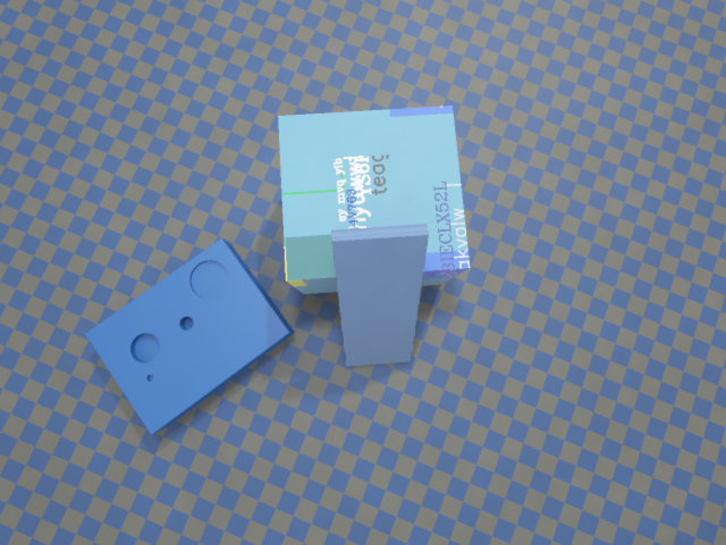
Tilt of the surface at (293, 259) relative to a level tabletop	0°
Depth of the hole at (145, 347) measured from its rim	7 mm
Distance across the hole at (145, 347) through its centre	22 mm
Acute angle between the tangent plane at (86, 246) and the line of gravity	90°
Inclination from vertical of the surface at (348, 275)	30°
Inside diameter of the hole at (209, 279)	29 mm
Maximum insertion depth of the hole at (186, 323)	10 mm
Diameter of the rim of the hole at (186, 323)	11 mm
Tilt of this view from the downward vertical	8°
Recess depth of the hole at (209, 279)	3 mm
